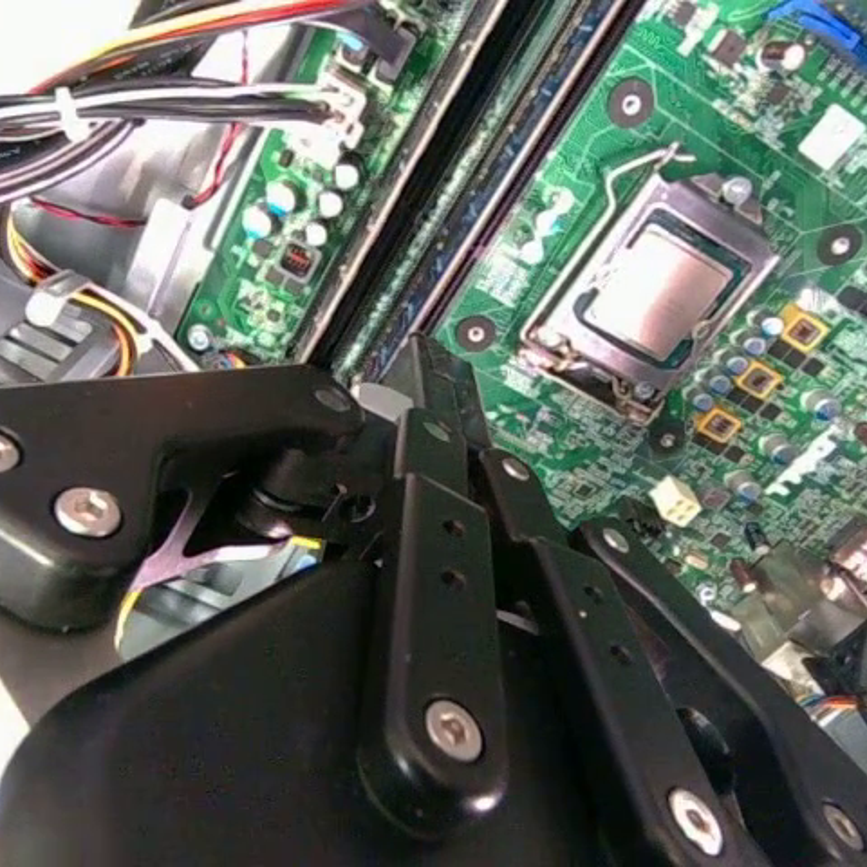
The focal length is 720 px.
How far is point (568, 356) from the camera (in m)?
0.220
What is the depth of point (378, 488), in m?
0.112
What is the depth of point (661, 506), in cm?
23.9
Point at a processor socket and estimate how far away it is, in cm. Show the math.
Location: (638, 306)
Opposite edges: (573, 385), (720, 202)
Size in the image = √((720 − 573)² + (385 − 202)²) = 235 px
Actual size ≈ 6.6 cm
Distance = focal length × actual size / size in the image = 720 × 6.6 / 235 = 20.2 cm
